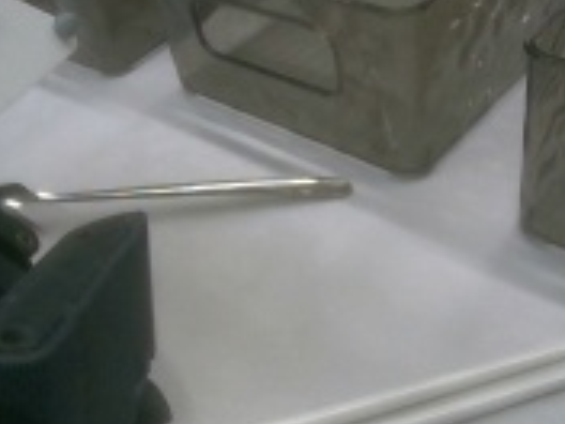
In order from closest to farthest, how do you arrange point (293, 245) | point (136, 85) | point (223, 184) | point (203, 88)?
point (293, 245) < point (223, 184) < point (203, 88) < point (136, 85)

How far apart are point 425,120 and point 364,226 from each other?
48mm

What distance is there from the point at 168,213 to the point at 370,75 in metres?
0.103

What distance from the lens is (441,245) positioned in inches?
10.17

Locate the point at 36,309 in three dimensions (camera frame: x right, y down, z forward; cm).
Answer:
(-2.5, 1.0, 7.4)

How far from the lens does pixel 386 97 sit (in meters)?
0.265

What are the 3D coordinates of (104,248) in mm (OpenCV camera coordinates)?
(-22, 5, 88)

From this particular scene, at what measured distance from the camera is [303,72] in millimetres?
318

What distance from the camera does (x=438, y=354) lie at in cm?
22.4

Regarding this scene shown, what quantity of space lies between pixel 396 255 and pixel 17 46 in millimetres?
155

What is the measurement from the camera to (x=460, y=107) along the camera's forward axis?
288mm

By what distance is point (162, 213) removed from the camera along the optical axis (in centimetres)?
29.9

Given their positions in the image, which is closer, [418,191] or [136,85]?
[418,191]

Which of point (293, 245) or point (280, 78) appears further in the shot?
point (280, 78)

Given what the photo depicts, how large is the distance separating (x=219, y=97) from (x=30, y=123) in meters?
0.102

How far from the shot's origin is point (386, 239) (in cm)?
26.6

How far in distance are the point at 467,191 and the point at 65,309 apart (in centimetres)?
22.7

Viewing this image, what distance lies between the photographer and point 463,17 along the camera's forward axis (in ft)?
0.855

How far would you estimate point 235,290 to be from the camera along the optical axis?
25.9cm

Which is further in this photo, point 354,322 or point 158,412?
point 354,322

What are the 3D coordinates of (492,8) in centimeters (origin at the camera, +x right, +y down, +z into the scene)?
(8.4, -8.2, 27.5)

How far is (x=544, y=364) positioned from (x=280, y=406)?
0.274 ft

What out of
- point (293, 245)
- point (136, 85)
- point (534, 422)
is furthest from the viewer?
point (136, 85)
